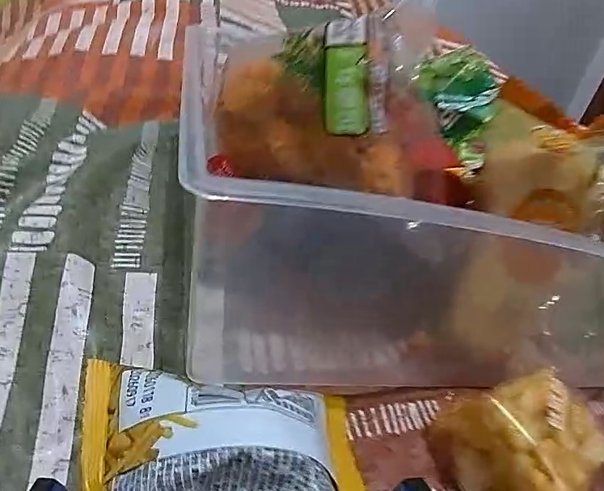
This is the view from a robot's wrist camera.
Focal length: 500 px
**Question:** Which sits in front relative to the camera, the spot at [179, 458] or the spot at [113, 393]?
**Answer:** The spot at [179, 458].

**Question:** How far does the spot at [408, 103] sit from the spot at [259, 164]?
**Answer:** About 4.8 centimeters.

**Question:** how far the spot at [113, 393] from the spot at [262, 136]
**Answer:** About 9.0 centimeters.

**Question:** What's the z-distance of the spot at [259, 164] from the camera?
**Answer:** About 15.1 centimeters.

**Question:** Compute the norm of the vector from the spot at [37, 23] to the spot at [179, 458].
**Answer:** About 48.2 centimeters.

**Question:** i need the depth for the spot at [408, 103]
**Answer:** About 13.4 centimeters.

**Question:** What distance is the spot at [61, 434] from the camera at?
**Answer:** About 12.6 centimeters.

